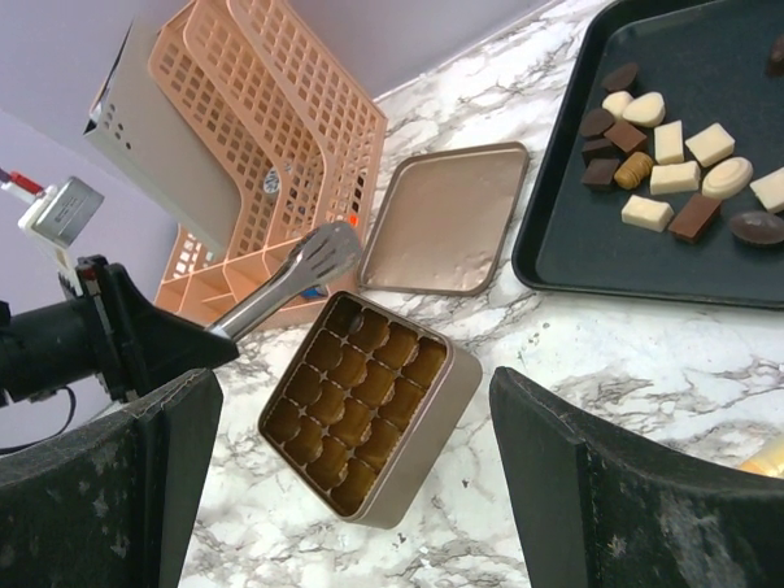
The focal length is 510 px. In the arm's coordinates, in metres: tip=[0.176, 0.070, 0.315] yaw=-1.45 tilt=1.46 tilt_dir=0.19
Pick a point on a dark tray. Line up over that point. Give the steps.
Dark tray: pixel (563, 221)
Where the gripper would land: (628, 528)
Gap right in the picture ≈ 0.017 m, after correcting for the viewing angle (in raw pixels, the point is left of the landing spot)
Gap up in the picture ≈ 0.275 m
Picture right, in the arm's axes = (cos(yaw), sin(yaw)) = (cos(-1.45), sin(-1.45)) = (0.121, -0.993)
Picture up, in the arm's axes = (-sin(yaw), cos(yaw)) = (0.993, 0.121)
Move = gap right * picture right + gap up * picture up = 0.017 * (0.121, -0.993) + 0.275 * (0.993, 0.121) = (0.275, 0.016) m
Target = tip + move = (0.176, 0.070) + (0.275, 0.016) = (0.451, 0.086) m
Length of the move = sqrt(0.275^2 + 0.016^2) = 0.275 m
Lined up already (within 0.02 m)? 0.275 >= 0.02, so no
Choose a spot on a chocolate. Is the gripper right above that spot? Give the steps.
Chocolate: pixel (670, 168)
Where the gripper would land: (628, 528)
Gap right in the picture ≈ 0.114 m
Gap up in the picture ≈ 0.271 m
Picture right, in the arm's axes = (cos(yaw), sin(yaw)) = (cos(-1.45), sin(-1.45)) = (0.121, -0.993)
Picture up, in the arm's axes = (-sin(yaw), cos(yaw)) = (0.993, 0.121)
Move = gap right * picture right + gap up * picture up = 0.114 * (0.121, -0.993) + 0.271 * (0.993, 0.121) = (0.283, -0.080) m
Target = tip + move = (0.176, 0.070) + (0.283, -0.080) = (0.459, -0.010) m
Length of the move = sqrt(0.283^2 + (-0.080)^2) = 0.294 m
Lined up (within 0.02 m)? 0.294 >= 0.02, so no
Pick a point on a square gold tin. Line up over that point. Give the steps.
Square gold tin: pixel (453, 421)
Where the gripper would land: (628, 528)
Gap right in the picture ≈ -0.123 m
Gap up in the picture ≈ 0.107 m
Picture right, in the arm's axes = (cos(yaw), sin(yaw)) = (cos(-1.45), sin(-1.45)) = (0.121, -0.993)
Picture up, in the arm's axes = (-sin(yaw), cos(yaw)) = (0.993, 0.121)
Move = gap right * picture right + gap up * picture up = -0.123 * (0.121, -0.993) + 0.107 * (0.993, 0.121) = (0.091, 0.135) m
Target = tip + move = (0.176, 0.070) + (0.091, 0.135) = (0.267, 0.205) m
Length of the move = sqrt(0.091^2 + 0.135^2) = 0.163 m
Lined up already (within 0.02 m)? 0.163 >= 0.02, so no
